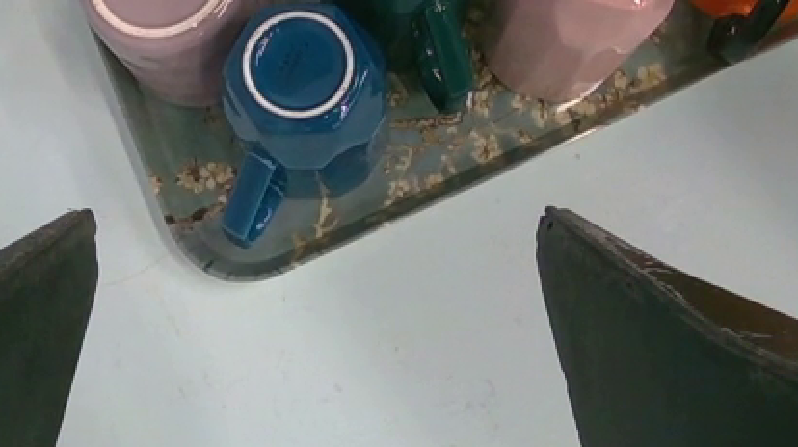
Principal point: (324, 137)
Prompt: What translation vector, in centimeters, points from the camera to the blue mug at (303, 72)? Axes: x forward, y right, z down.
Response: (31.6, -0.9, -2.7)

